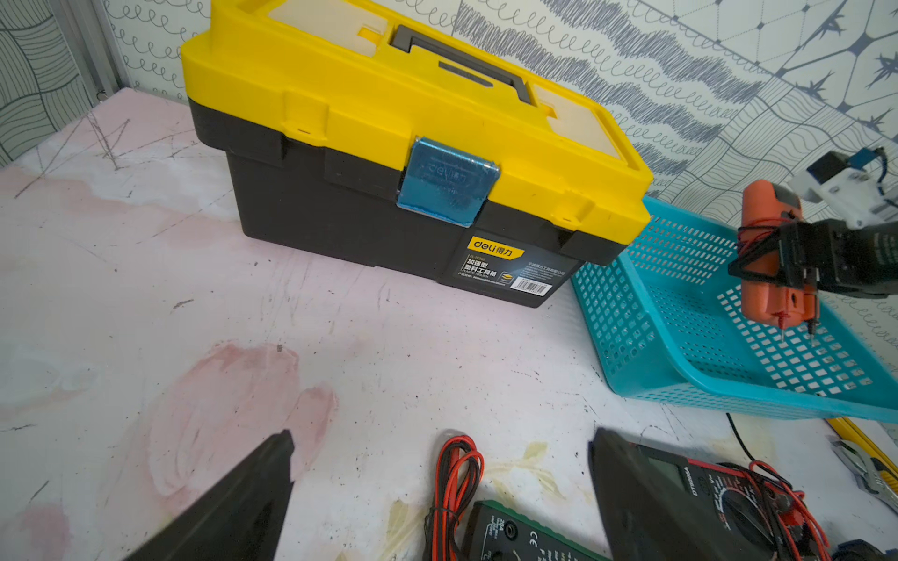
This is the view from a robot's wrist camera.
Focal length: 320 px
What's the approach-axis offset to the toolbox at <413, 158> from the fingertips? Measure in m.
0.170
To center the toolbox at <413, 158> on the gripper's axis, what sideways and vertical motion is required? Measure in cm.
left 2.1; up 5.5
